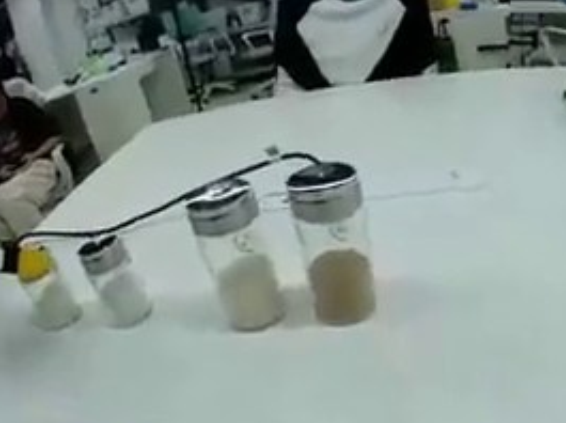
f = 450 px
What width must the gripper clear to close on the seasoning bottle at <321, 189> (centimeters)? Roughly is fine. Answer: 5
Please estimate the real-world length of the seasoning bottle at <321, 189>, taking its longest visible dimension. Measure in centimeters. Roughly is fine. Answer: 13
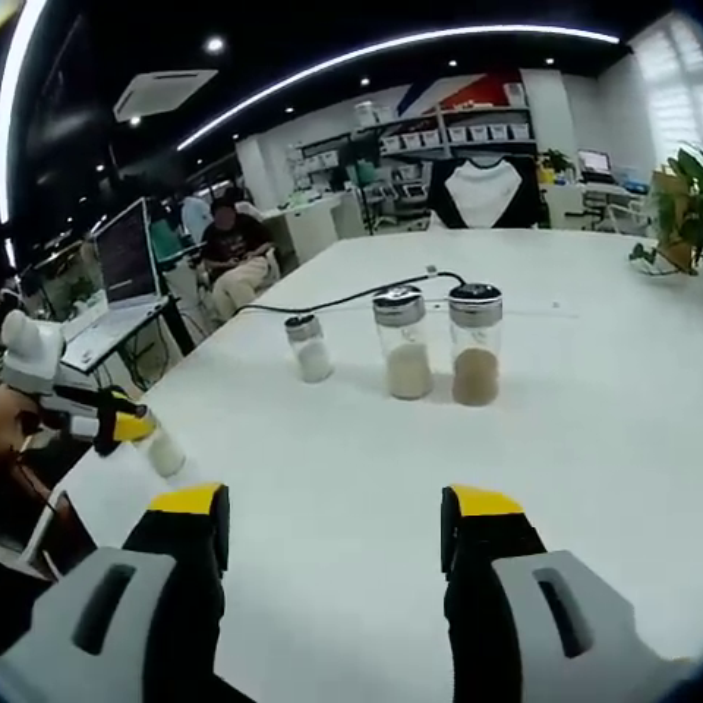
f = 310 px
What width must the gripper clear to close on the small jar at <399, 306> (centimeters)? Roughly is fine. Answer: 5
